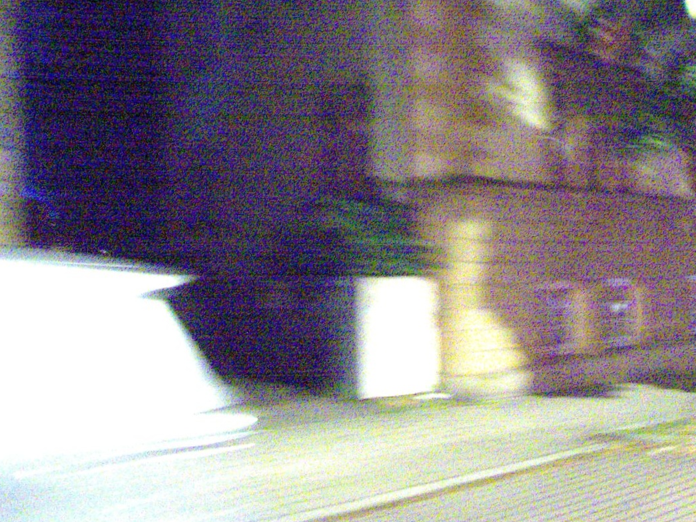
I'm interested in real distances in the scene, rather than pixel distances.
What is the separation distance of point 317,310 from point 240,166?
5169 millimetres

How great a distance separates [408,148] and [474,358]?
2.77 m

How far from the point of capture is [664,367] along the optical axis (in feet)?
33.8

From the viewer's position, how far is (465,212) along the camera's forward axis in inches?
315

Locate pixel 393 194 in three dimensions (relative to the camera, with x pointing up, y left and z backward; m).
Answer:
(0.87, -0.63, -9.01)

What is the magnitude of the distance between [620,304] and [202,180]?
9123 mm

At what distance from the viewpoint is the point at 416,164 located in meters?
8.59

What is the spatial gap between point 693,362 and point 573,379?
330 centimetres

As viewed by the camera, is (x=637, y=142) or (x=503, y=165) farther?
(x=503, y=165)

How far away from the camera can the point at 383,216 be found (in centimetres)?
834

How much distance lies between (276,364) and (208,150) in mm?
6636

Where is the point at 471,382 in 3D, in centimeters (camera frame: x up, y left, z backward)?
(-142, -150, -789)

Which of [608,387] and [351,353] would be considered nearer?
[351,353]

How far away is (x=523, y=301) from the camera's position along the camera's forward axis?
8541mm

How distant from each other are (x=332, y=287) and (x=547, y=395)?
3.06 meters

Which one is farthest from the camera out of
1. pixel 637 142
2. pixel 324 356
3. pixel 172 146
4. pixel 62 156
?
pixel 62 156

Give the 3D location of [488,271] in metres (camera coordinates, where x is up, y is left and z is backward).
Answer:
(-0.12, -1.77, -8.18)

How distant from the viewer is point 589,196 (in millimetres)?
9295

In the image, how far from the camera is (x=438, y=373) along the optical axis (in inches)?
323

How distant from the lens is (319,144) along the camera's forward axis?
1099 centimetres

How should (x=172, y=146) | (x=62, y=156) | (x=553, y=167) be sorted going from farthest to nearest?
(x=62, y=156) > (x=172, y=146) > (x=553, y=167)

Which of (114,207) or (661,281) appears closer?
(661,281)

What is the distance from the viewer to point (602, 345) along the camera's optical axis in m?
9.46
